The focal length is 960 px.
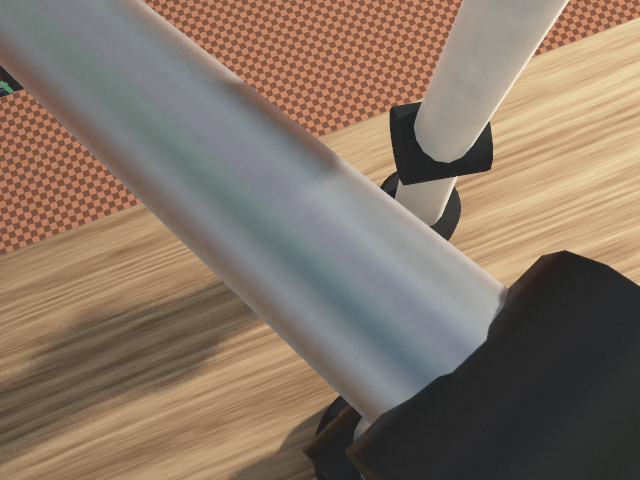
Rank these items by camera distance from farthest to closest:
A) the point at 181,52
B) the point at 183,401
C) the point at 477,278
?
1. the point at 183,401
2. the point at 181,52
3. the point at 477,278

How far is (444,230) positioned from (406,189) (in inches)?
3.45

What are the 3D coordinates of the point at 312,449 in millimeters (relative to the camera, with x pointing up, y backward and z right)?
(-150, -686, -5)

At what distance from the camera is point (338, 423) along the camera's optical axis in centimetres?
69.1

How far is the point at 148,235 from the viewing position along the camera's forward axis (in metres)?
0.862

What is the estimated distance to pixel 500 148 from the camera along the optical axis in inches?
34.85

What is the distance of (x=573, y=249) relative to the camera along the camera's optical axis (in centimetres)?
85.9

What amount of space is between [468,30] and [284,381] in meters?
0.441

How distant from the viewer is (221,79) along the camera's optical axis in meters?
0.419

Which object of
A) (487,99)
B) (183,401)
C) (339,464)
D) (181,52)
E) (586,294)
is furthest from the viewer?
(183,401)

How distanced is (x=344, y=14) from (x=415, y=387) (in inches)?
68.02

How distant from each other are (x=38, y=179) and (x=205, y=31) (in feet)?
1.484

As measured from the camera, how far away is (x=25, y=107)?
1920 millimetres

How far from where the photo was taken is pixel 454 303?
1.101 ft

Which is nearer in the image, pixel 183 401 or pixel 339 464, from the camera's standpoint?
pixel 339 464

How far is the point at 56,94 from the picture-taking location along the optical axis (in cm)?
45.0

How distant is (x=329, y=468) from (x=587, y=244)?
342 mm

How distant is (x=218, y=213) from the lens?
384 mm

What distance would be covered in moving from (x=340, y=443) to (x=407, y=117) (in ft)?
0.765

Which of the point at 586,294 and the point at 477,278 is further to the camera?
the point at 477,278

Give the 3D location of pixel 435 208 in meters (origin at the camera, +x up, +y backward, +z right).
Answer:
(0.026, -0.777, 0.094)

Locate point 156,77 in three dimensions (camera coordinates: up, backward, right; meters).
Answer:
(0.071, -0.418, -0.071)

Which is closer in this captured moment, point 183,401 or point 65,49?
point 65,49
